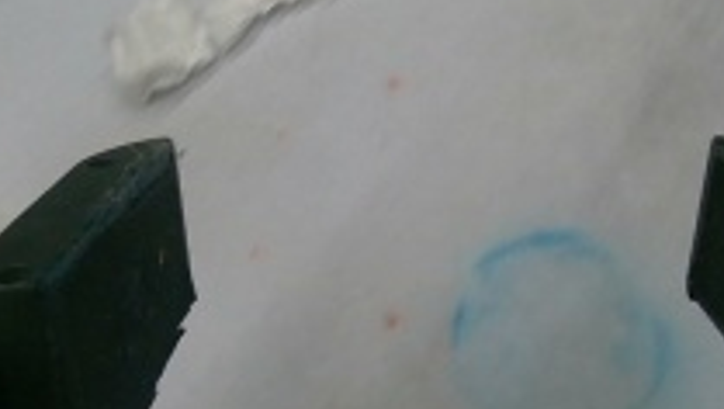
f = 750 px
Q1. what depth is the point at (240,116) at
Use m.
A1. Somewhere near 0.218 m.

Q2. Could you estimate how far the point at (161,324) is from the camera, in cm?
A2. Its depth is about 10.3 cm.

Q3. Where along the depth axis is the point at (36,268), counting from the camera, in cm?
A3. 7.7 cm or so.

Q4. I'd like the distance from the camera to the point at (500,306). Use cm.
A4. The camera is 16.4 cm from the point at (500,306).

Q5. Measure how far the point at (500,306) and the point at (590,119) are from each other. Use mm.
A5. Just about 56 mm.

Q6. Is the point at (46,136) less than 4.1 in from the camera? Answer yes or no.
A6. no

